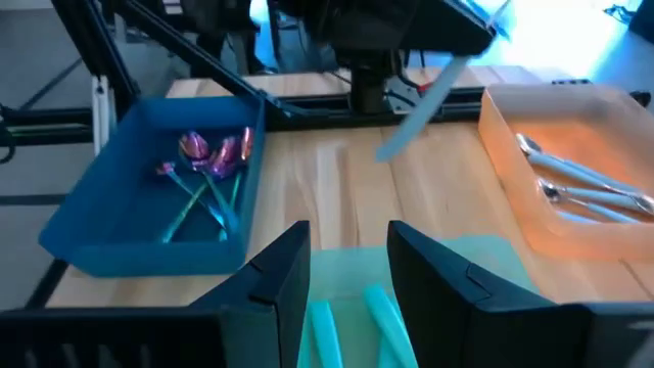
<question>Compared with the right side of the image, does the left side show more or less of the pale-handled utensil near x=605, y=211?</question>
<answer>less</answer>
<question>Suppose the picture were reflected as in a mirror. Where would the pale-handled utensil near x=605, y=211 sit relative to the gripper, right or left?</question>
<answer>left</answer>
